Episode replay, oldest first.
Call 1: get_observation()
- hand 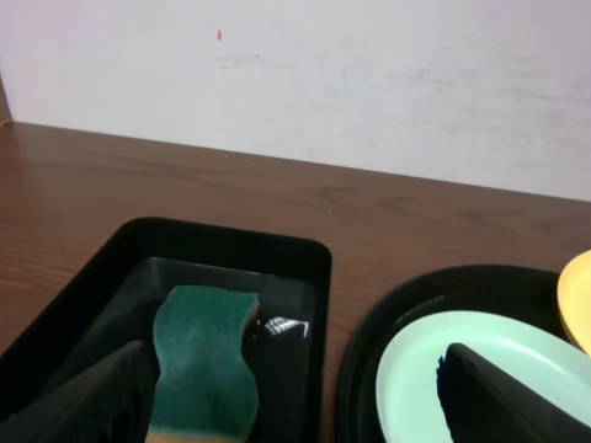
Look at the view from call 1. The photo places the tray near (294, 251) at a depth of 36.3 cm.
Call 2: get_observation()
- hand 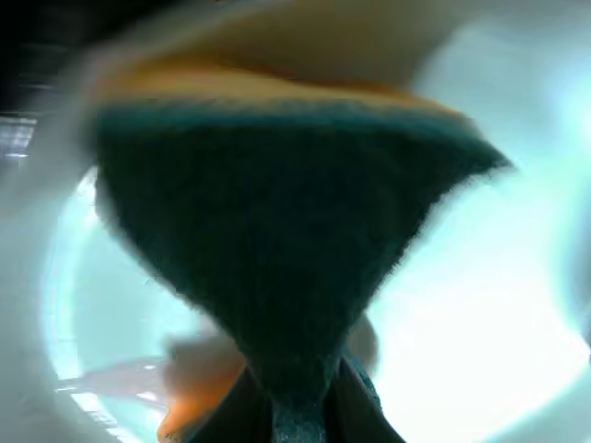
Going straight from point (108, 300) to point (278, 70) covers 7.3 cm.
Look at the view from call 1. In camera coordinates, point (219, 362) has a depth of 25.3 cm.
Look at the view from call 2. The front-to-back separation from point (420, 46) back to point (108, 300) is 2.0 cm.
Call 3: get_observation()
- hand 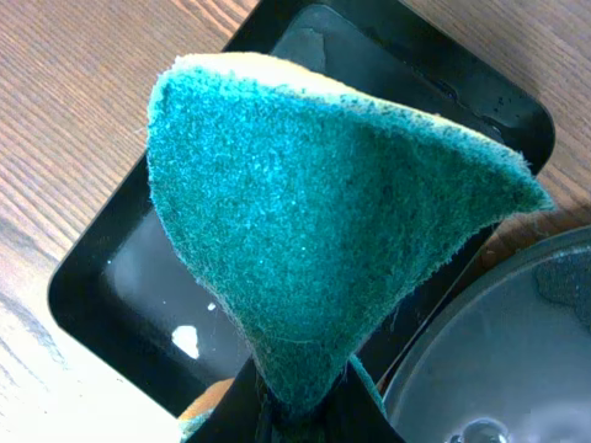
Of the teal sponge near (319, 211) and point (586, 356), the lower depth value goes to the teal sponge near (319, 211).
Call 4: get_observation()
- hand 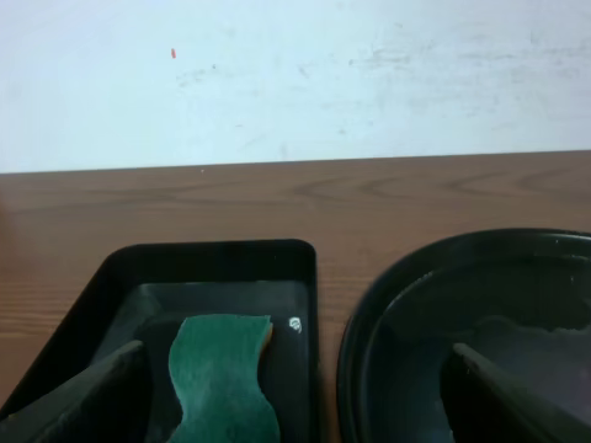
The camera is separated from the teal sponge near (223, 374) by 25.6 cm.
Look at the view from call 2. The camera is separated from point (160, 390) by 12.0 cm.
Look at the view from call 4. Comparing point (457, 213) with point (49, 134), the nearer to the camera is point (457, 213).
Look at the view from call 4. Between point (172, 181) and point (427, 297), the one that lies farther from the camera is point (172, 181).
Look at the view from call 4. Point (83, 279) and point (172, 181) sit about 22.2 cm from each other.
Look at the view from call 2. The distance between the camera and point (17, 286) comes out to 10.0 cm.
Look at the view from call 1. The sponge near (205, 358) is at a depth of 25.5 cm.
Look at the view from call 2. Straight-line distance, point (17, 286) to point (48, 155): 3.7 cm.
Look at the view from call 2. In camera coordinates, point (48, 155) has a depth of 8.7 cm.
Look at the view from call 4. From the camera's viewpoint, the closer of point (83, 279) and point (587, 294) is point (587, 294).
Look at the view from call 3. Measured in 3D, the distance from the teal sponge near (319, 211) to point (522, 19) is 29.2 cm.
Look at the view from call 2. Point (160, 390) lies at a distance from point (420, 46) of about 11.7 cm.
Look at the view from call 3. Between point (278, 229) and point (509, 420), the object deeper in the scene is point (509, 420).
